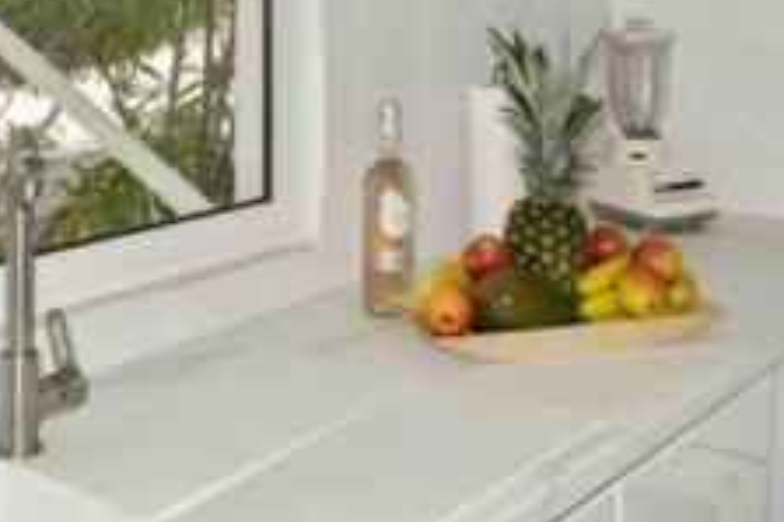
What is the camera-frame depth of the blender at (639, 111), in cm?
255.7
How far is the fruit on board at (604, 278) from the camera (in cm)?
192.4
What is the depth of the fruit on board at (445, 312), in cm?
187.2
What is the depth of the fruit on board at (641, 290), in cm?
189.6
